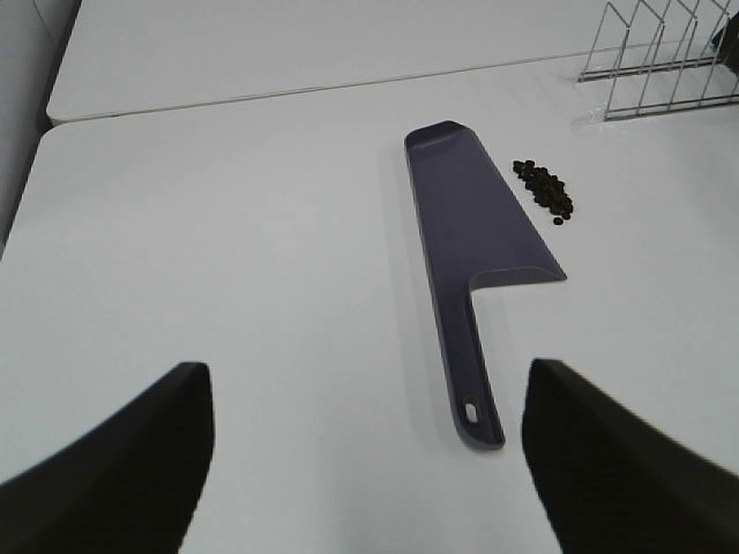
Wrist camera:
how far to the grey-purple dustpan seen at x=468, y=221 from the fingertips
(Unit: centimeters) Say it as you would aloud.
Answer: forty-three centimetres
